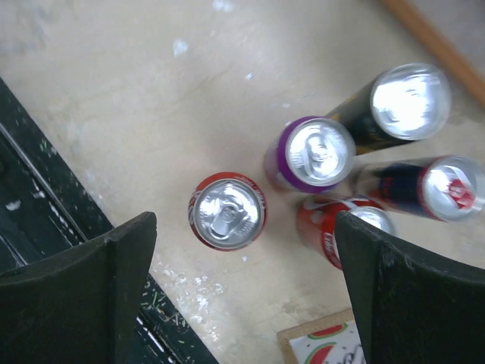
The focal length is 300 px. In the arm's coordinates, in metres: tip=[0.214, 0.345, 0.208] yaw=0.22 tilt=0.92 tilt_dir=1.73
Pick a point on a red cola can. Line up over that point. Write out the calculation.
Red cola can: at (228, 204)
Going straight down, the gripper lands at: (238, 209)
Offset right in the image ~ -0.007 m
Offset up in the image ~ 0.004 m
Image right, in the arm's axes = (cos(yaw), sin(yaw)) = (cos(0.22), sin(0.22)) = (0.976, 0.218)
Image up, in the arm's axes = (-sin(yaw), cos(yaw)) = (-0.218, 0.976)
Move = offset right * image right + offset up * image up = -0.007 * (0.976, 0.218) + 0.004 * (-0.218, 0.976) = (-0.008, 0.002) m
Goal = tip + move = (0.214, 0.345) + (-0.008, 0.002) = (0.206, 0.347) m
Distance to move = sqrt((-0.008)**2 + 0.002**2) = 0.008 m
Lined up already (within 0.02 m)? 0.008 < 0.02, so yes
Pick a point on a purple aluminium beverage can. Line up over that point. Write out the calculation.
Purple aluminium beverage can: at (311, 158)
Going straight down, the gripper lands at: (238, 209)
Offset right in the image ~ 0.058 m
Offset up in the image ~ 0.038 m
Image right, in the arm's axes = (cos(yaw), sin(yaw)) = (cos(0.22), sin(0.22)) = (0.976, 0.218)
Image up, in the arm's axes = (-sin(yaw), cos(yaw)) = (-0.218, 0.976)
Move = offset right * image right + offset up * image up = 0.058 * (0.976, 0.218) + 0.038 * (-0.218, 0.976) = (0.048, 0.050) m
Goal = tip + move = (0.214, 0.345) + (0.048, 0.050) = (0.262, 0.395) m
Distance to move = sqrt(0.048**2 + 0.050**2) = 0.069 m
Lined up already (within 0.02 m)? 0.069 >= 0.02, so no
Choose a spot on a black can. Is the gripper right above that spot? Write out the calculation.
Black can: at (403, 108)
Going straight down, the gripper lands at: (238, 209)
Offset right in the image ~ 0.115 m
Offset up in the image ~ 0.071 m
Image right, in the arm's axes = (cos(yaw), sin(yaw)) = (cos(0.22), sin(0.22)) = (0.976, 0.218)
Image up, in the arm's axes = (-sin(yaw), cos(yaw)) = (-0.218, 0.976)
Move = offset right * image right + offset up * image up = 0.115 * (0.976, 0.218) + 0.071 * (-0.218, 0.976) = (0.097, 0.094) m
Goal = tip + move = (0.214, 0.345) + (0.097, 0.094) = (0.311, 0.439) m
Distance to move = sqrt(0.097**2 + 0.094**2) = 0.135 m
Lined up (within 0.02 m)? 0.135 >= 0.02, so no
